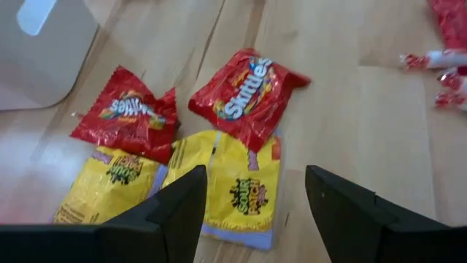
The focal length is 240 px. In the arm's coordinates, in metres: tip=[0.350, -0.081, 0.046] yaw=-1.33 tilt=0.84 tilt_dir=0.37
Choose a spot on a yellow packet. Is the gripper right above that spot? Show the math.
Yellow packet: at (241, 191)
Where the gripper would land: (262, 197)
Offset right in the image ≈ -0.014 m
Offset up in the image ≈ 0.003 m
Image right, in the arm's axes = (cos(yaw), sin(yaw)) = (cos(-1.33), sin(-1.33)) = (0.238, -0.971)
Image up, in the arm's axes = (-sin(yaw), cos(yaw)) = (0.971, 0.238)
Move = offset right * image right + offset up * image up = -0.014 * (0.238, -0.971) + 0.003 * (0.971, 0.238) = (0.000, 0.014) m
Goal = tip + move = (0.350, -0.081) + (0.000, 0.014) = (0.350, -0.067) m
Distance to move = sqrt(0.000^2 + 0.014^2) = 0.014 m
Lined up (within 0.02 m)? 0.014 < 0.02, so yes
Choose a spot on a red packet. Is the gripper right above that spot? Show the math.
Red packet: at (244, 96)
Where the gripper would land: (262, 197)
Offset right in the image ≈ -0.009 m
Offset up in the image ≈ 0.075 m
Image right, in the arm's axes = (cos(yaw), sin(yaw)) = (cos(-1.33), sin(-1.33)) = (0.238, -0.971)
Image up, in the arm's axes = (-sin(yaw), cos(yaw)) = (0.971, 0.238)
Move = offset right * image right + offset up * image up = -0.009 * (0.238, -0.971) + 0.075 * (0.971, 0.238) = (0.071, 0.027) m
Goal = tip + move = (0.350, -0.081) + (0.071, 0.027) = (0.421, -0.054) m
Distance to move = sqrt(0.071^2 + 0.027^2) = 0.076 m
Lined up (within 0.02 m)? 0.076 >= 0.02, so no
